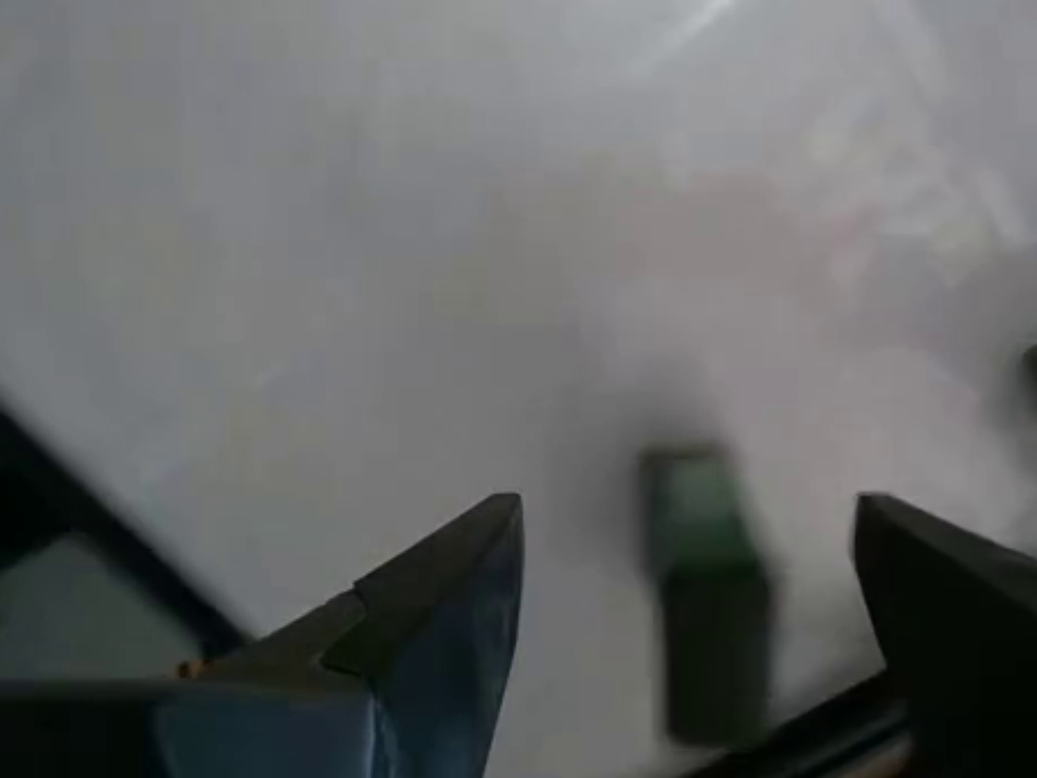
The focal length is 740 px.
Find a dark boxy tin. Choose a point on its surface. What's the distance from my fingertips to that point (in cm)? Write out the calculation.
Where the fingertips would meet: at (695, 525), depth ≈ 10.9 cm
Dark boxy tin: at (710, 590), depth ≈ 18.6 cm
Ahead = object depth − fingertip depth = 18.6 − 10.9 = 7.7 cm
Right of the fingertips ≈ 1.1 cm
Down from the fingertips ≈ 3.0 cm
Total distance = √(ahead² + right² + down²) = √(7.7² + 1.1² + 3.0²) = 8.3 cm
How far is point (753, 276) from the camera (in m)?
0.241
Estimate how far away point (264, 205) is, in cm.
22.9
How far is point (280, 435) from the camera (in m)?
0.256
